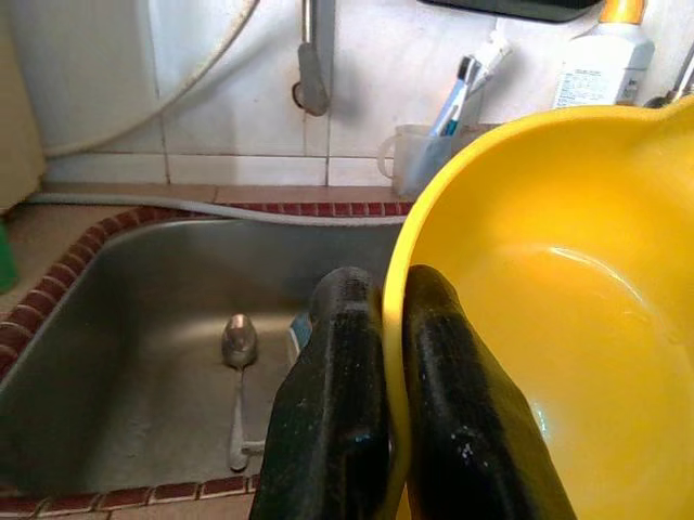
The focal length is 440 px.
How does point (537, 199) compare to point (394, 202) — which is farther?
point (394, 202)

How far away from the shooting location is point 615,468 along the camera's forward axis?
12.9cm

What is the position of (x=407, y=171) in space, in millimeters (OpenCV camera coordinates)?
(66, -101, 510)

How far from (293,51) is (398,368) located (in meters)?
0.48

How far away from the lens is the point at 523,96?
1.803 ft

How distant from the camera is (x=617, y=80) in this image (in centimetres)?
46.0

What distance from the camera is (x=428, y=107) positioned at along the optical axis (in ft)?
1.75

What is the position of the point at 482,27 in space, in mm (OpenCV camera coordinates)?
(152, -267, 504)

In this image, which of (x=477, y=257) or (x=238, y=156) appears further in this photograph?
(x=238, y=156)

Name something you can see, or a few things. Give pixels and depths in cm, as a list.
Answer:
- spoon (240, 342): 49.3 cm

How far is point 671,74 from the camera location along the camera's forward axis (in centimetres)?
57.4

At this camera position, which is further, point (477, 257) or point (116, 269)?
point (116, 269)

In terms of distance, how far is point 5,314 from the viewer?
28.4 centimetres

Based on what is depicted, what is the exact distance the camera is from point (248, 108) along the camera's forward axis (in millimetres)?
497

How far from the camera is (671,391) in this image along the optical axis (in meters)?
0.13

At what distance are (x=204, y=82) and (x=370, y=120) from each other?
0.630 ft

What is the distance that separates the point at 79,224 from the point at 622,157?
43.9cm

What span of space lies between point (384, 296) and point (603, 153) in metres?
0.08
